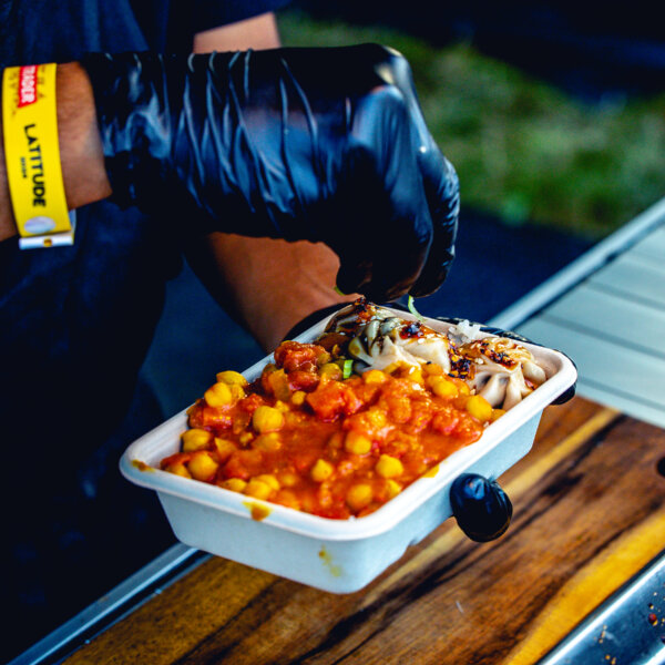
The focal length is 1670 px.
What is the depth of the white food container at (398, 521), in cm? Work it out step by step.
Edge pixels: (122, 472), (576, 380)
Physical span ≈ 21.8 cm
Span in the image = √((576 - 122)² + (472 - 380)²) = 463 px
Depth = focal length · physical span / span in the image = 1670 · 21.8 / 463 = 78.6 cm
